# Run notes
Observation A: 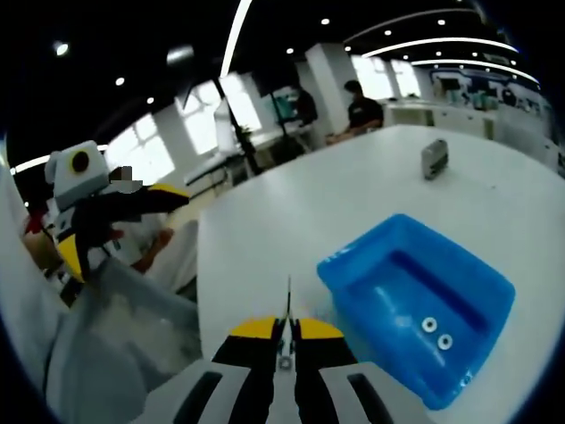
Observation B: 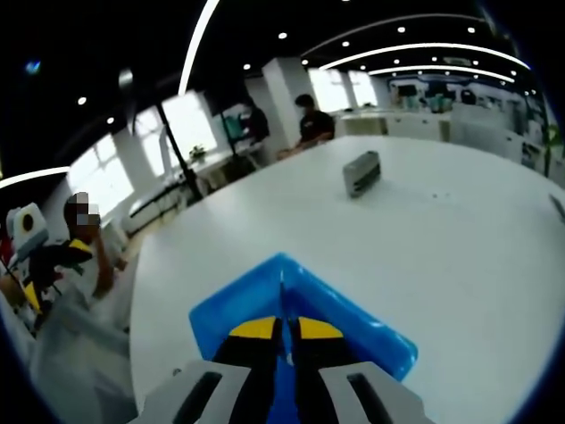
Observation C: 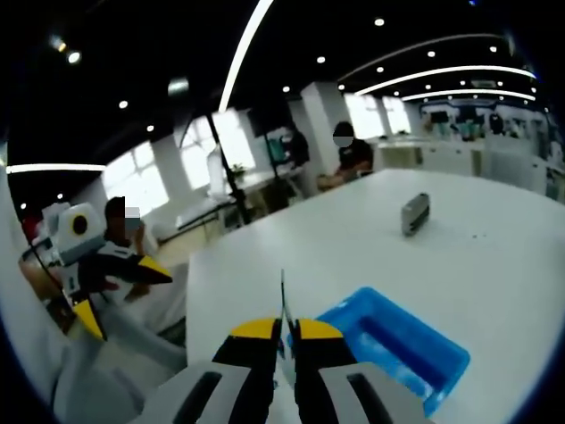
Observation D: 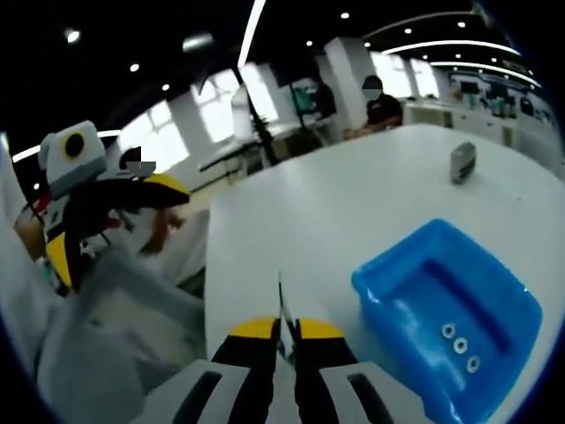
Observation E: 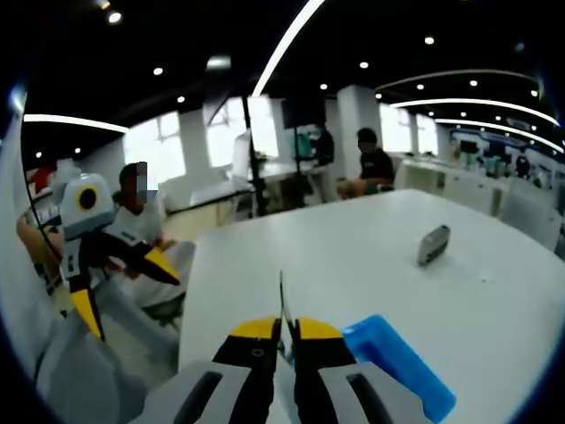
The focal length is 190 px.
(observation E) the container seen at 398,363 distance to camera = 13.4 cm.
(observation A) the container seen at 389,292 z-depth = 16.4 cm.
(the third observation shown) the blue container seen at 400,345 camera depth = 14.9 cm.
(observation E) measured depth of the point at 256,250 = 49.8 cm.
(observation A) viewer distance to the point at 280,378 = 12.5 cm.
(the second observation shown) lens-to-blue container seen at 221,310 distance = 17.2 cm.
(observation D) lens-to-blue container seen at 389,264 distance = 14.0 cm.
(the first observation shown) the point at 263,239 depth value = 33.8 cm.
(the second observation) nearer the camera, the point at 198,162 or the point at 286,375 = The point at 286,375.
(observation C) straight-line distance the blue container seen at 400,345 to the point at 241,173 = 308.2 cm.
